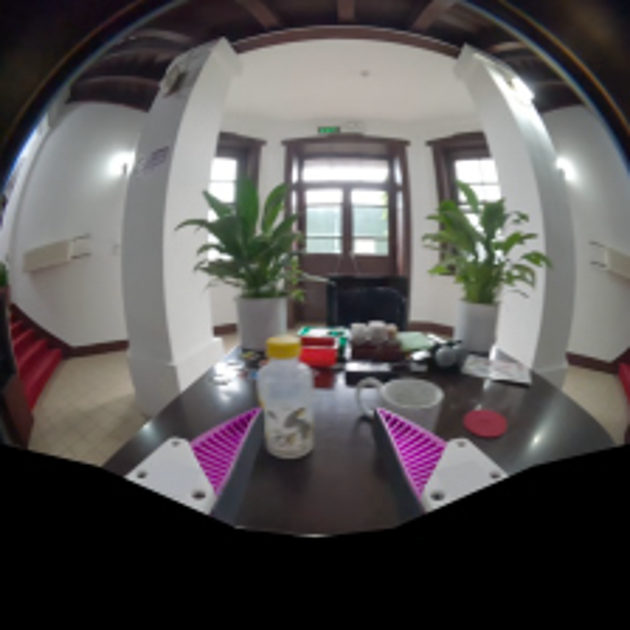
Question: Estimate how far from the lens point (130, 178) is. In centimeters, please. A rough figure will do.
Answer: 104

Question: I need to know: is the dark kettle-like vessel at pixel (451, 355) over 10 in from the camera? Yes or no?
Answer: yes

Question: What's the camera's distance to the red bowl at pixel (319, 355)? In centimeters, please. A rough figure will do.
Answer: 60

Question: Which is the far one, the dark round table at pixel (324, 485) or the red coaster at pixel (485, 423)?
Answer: red coaster

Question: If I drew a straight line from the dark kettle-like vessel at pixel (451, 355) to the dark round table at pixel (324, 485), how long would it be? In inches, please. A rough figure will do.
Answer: 18

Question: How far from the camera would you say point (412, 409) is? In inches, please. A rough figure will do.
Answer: 11

